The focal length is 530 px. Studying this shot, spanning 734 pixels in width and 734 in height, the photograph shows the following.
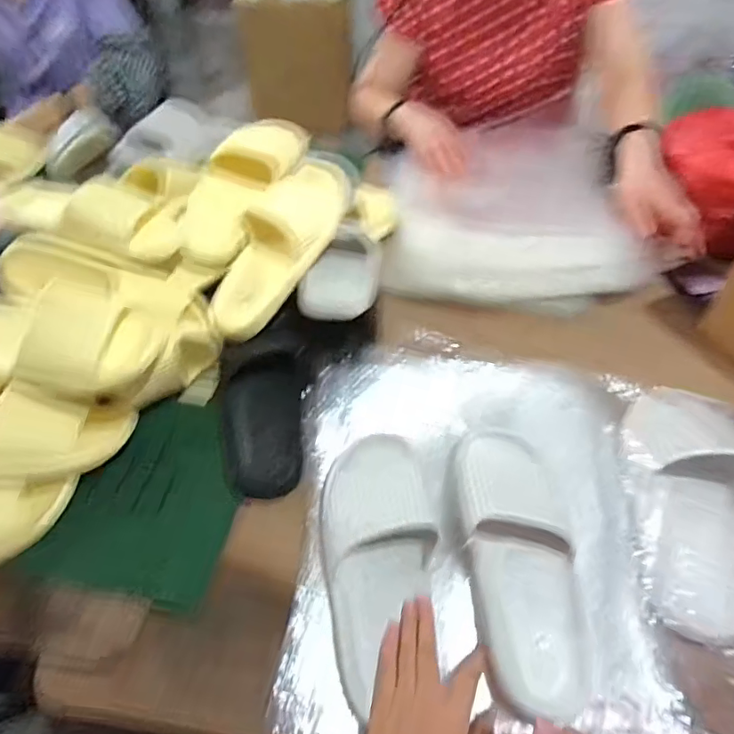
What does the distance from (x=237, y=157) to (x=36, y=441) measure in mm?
424

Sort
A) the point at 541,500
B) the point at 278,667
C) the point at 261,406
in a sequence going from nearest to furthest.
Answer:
the point at 278,667, the point at 541,500, the point at 261,406

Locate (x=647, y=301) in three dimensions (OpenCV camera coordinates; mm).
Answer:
(378, -89, 719)

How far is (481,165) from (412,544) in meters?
0.646

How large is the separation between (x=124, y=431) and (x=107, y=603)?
183mm

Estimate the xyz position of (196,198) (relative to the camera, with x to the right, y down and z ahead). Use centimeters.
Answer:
(-22.4, -22.0, 69.4)

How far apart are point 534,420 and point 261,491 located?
32.2 centimetres

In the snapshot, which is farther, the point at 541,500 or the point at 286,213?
the point at 286,213

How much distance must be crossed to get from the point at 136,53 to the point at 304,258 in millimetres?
732

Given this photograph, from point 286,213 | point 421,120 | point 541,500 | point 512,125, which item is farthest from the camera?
point 512,125

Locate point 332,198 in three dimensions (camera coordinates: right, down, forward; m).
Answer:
(-0.046, -0.220, 0.695)

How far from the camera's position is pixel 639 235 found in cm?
75.7

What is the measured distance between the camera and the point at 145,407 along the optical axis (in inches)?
24.74

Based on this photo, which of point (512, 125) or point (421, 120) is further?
point (512, 125)

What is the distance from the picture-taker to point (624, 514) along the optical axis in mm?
534

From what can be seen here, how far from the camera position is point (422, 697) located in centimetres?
42.8

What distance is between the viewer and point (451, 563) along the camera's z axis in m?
0.519

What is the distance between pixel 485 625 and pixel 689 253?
594 mm

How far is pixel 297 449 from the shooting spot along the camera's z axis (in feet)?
1.955

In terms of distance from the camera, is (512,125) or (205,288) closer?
(205,288)

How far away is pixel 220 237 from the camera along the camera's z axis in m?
0.689

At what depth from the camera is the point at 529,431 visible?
608mm

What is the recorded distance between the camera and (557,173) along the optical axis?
33.94 inches
